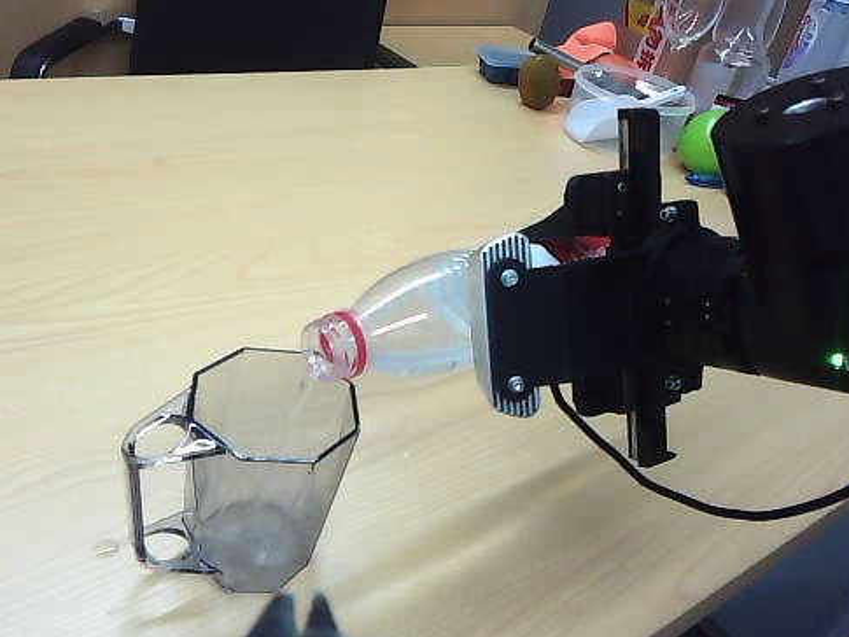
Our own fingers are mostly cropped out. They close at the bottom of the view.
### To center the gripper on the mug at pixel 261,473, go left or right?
Left.

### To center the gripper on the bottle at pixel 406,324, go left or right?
Right.

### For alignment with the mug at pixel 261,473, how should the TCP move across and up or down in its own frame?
Move 0.043 meters left and 0.149 meters down.

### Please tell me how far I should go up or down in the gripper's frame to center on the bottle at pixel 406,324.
The gripper should go 0.104 meters down.

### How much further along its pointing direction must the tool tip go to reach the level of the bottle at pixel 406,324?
About 0.251 meters, forward only.

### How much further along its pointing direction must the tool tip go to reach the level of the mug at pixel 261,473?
0.200 meters more.

